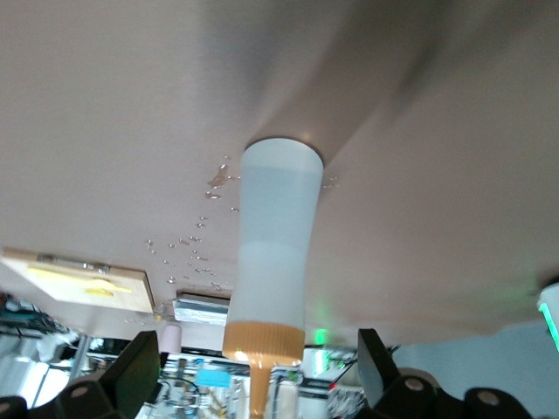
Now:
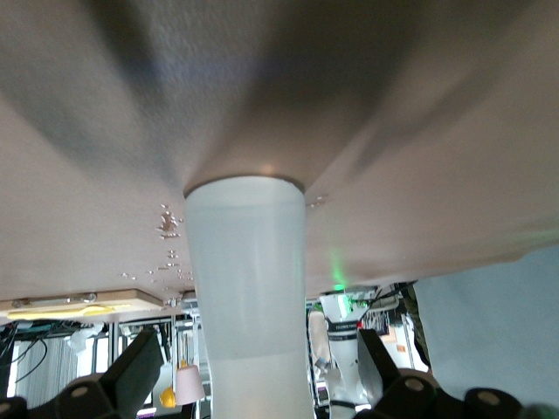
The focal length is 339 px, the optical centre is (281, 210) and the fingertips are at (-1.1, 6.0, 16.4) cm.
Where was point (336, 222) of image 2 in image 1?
[338, 216]
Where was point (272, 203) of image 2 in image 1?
[302, 169]
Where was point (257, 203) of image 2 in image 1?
[293, 166]
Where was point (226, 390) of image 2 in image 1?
[247, 276]
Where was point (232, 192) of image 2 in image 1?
[279, 152]
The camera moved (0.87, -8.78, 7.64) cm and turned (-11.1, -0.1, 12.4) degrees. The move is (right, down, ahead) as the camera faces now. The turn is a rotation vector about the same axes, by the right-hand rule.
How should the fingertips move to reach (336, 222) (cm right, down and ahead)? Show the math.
Match in image 1: (338, 216)
Lens distortion: small
With the camera's turn undone = (338, 216) rotated by (11.1, 0.1, -12.4) degrees = (332, 137)
Disparity in y = 137 − 222 = -85 px
Pixels from centre = 137 − 210 = -73 px
Depth = (focal length × move down − pixels from centre × move ahead) ÷ disparity = (339 × (-8.78) − (-73) × 7.64) ÷ (-85) = (-2976.42 − (-557.72)) ÷ (-85) = -2418.7 ÷ (-85) = 28.5 cm
Right of the camera = (x − centre x) × depth ÷ focal length = (336 − 281) × 28.5 ÷ 339 = 4.6 cm
Down from the camera = (y − centre y) × depth ÷ focal length = (222 − 210) × 28.5 ÷ 339 = 1.0 cm
From the fingertips = (right, down, depth) − fingertips = (4.6, 1.0, 28.5) − (-1.1, 6.0, 16.4) = (5.7, -5.0, 12.1) cm
Between the fingers? no
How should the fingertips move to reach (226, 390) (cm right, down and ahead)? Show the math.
Match in image 1: (247, 276)
Lens distortion: small
With the camera's turn undone = (247, 276) rotated by (11.1, 0.1, -12.4) degrees = (256, 216)
Disparity in y = 216 − 390 = -174 px
Pixels from centre = 216 − 210 = 6 px
Depth = (focal length × move down − pixels from centre × move ahead) ÷ disparity = (339 × (-8.78) − 6 × 7.64) ÷ (-174) = (-2976.42 − 45.84) ÷ (-174) = -3022.26 ÷ (-174) = 17.4 cm
Right of the camera = (x − centre x) × depth ÷ focal length = (226 − 281) × 17.4 ÷ 339 = -2.8 cm
Down from the camera = (y − centre y) × depth ÷ focal length = (390 − 210) × 17.4 ÷ 339 = 9.2 cm
From the fingertips = (right, down, depth) − fingertips = (-2.8, 9.2, 17.4) − (-1.1, 6.0, 16.4) = (-1.7, 3.2, 1.0) cm
Between the fingers? no
